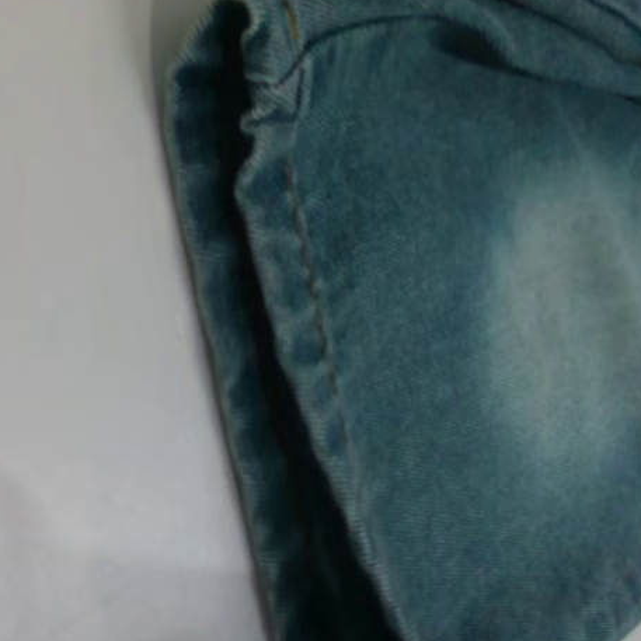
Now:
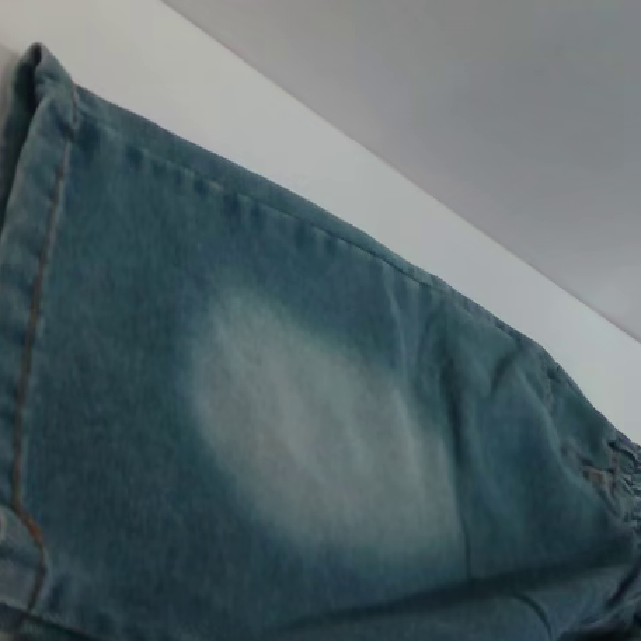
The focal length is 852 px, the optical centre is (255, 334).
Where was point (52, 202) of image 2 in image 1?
out of view
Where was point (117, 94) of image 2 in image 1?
out of view
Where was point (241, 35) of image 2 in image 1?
out of view
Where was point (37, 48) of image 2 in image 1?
out of view
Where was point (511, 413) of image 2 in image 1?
out of view
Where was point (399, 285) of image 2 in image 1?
out of view
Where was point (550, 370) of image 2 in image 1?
out of view
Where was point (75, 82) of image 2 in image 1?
out of view
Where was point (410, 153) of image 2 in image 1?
out of view
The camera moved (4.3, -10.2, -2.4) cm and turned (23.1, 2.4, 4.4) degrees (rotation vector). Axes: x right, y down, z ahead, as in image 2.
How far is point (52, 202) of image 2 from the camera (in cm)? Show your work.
Match in image 1: out of view, so can't triangulate
Estimated depth: about 27.9 cm
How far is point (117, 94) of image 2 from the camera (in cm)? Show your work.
Match in image 1: out of view, so can't triangulate
Estimated depth: about 33.4 cm
